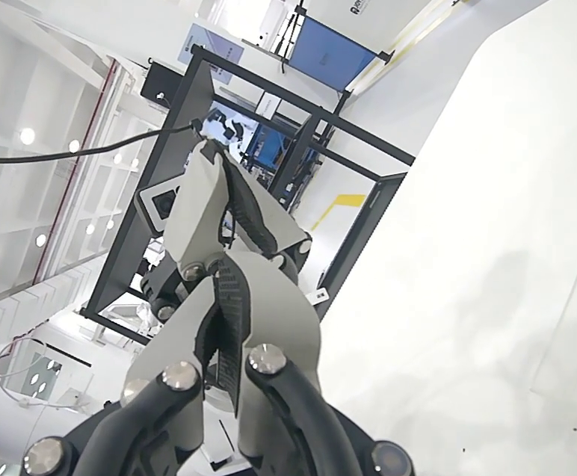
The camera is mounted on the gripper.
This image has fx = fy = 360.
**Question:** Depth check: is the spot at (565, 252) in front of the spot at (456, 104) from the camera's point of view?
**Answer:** Yes

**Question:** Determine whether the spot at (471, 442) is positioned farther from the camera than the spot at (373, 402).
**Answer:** No

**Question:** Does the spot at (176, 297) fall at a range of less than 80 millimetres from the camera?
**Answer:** No

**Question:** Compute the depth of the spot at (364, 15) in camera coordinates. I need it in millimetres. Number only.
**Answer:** 3410

